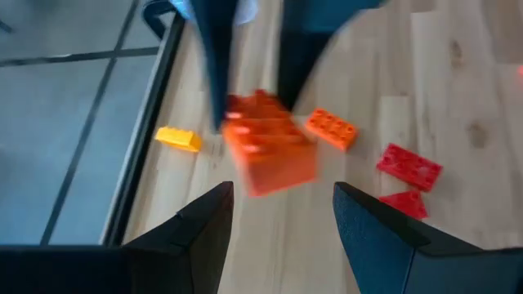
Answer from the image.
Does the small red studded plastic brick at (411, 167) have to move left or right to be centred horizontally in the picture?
Left.

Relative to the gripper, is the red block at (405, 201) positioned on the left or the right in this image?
Right.

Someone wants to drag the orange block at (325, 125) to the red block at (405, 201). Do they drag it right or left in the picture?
Right.

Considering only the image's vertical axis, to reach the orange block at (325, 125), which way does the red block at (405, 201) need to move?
Up.

